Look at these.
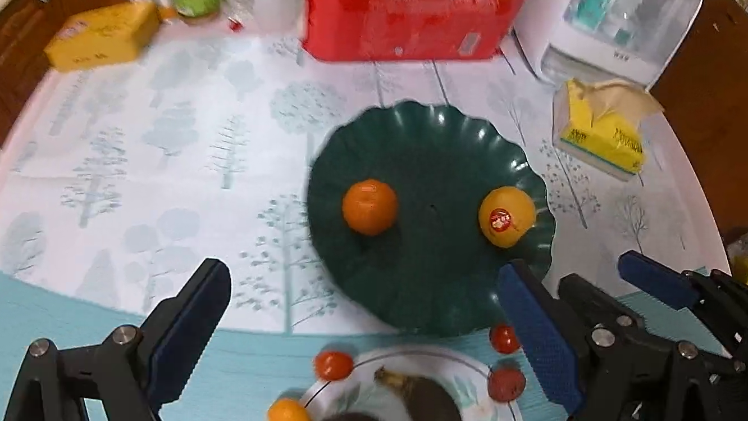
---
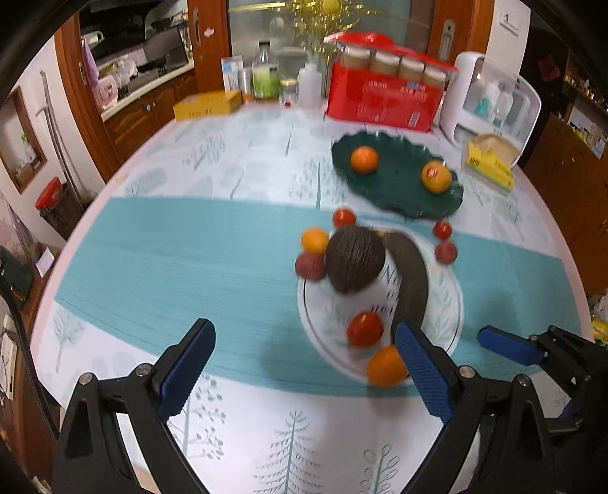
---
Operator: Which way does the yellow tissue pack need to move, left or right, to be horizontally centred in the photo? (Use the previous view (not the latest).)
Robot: right
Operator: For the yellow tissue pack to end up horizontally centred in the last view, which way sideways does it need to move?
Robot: left
